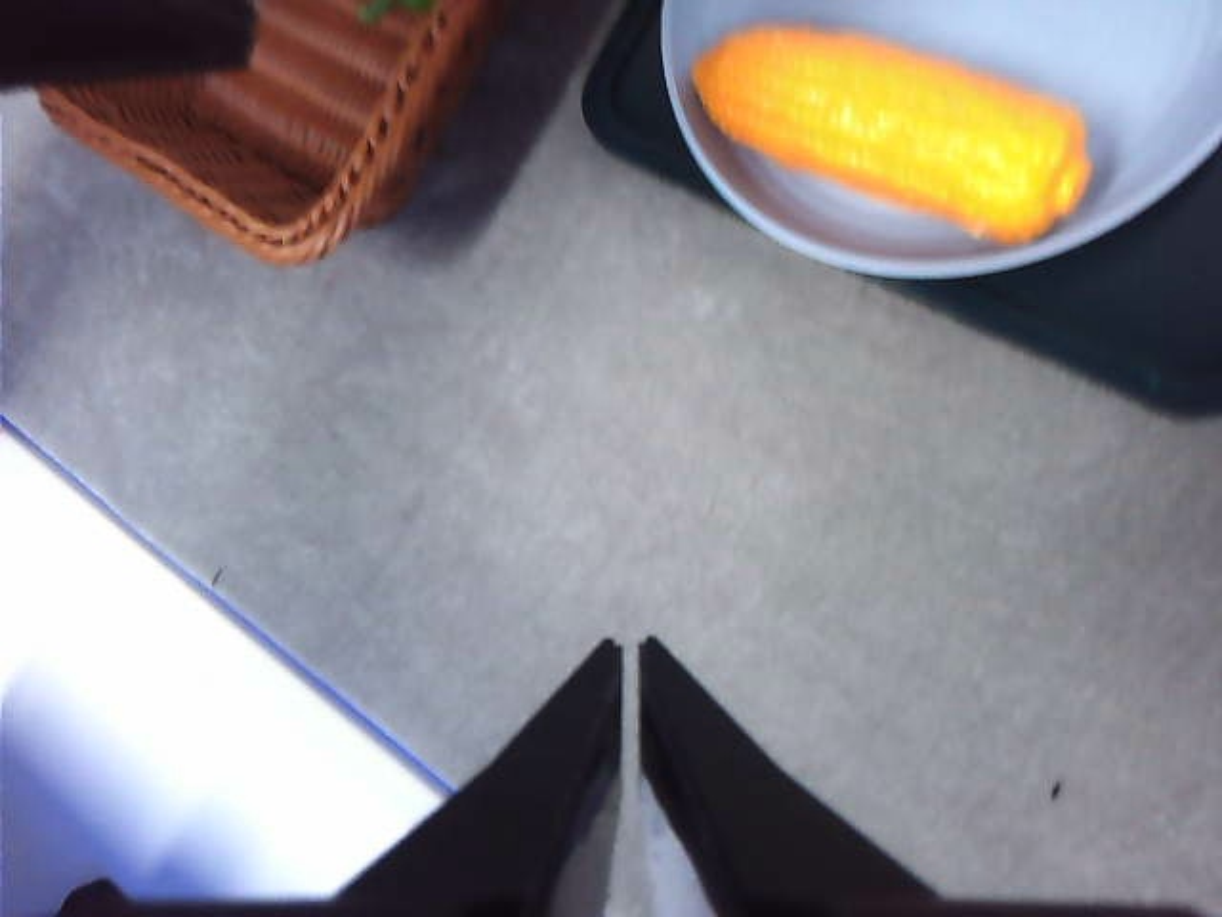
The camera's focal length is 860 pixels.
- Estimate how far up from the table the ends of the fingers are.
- The drop is 19.6 cm.
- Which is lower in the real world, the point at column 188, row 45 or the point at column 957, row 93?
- It's the point at column 957, row 93.
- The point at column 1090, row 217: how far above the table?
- It's 2.5 cm up.
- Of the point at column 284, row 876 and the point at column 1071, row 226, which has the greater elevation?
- The point at column 1071, row 226 is higher.
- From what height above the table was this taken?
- The camera is at 31.5 cm.
